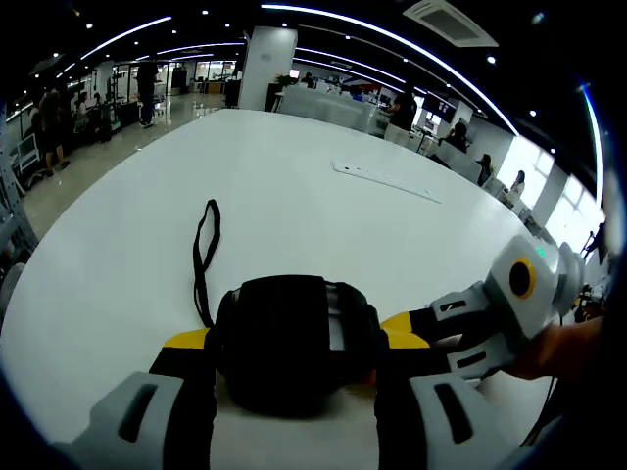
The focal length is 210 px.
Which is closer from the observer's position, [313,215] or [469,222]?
[313,215]

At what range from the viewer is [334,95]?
2.721 ft

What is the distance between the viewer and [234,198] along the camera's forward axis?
0.848 ft

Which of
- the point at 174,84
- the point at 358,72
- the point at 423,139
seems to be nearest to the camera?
the point at 423,139

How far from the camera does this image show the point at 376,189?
1.248 ft

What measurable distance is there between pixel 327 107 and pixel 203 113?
395.4 centimetres

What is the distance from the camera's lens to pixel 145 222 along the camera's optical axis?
0.627 ft

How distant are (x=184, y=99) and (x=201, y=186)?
624.0cm

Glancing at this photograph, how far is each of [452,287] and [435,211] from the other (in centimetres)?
22.3

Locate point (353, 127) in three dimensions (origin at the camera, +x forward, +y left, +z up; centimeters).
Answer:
(89.0, -23.7, 54.4)

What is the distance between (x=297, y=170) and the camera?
1.183 feet

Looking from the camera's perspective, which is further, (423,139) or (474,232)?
(423,139)

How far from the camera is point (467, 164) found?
1254mm

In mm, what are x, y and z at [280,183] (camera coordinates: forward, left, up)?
(311, 37, 85)

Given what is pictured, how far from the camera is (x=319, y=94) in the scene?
0.831 metres

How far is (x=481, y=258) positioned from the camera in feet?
0.978

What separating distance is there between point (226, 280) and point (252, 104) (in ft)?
17.601
